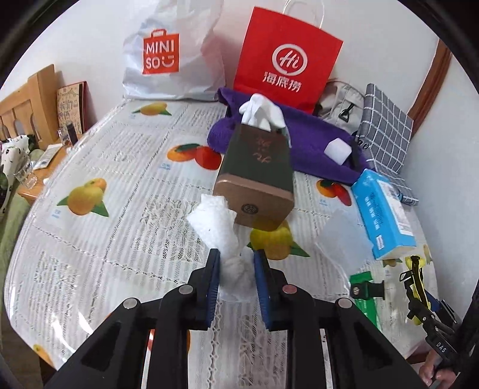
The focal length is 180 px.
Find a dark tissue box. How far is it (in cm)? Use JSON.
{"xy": [257, 174], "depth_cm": 17.6}
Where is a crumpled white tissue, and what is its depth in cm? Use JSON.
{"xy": [220, 230], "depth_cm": 13.6}
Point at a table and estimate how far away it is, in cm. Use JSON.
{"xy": [90, 254], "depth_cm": 14.4}
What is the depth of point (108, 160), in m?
0.220
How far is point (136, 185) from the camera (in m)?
0.209
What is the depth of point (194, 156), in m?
0.261
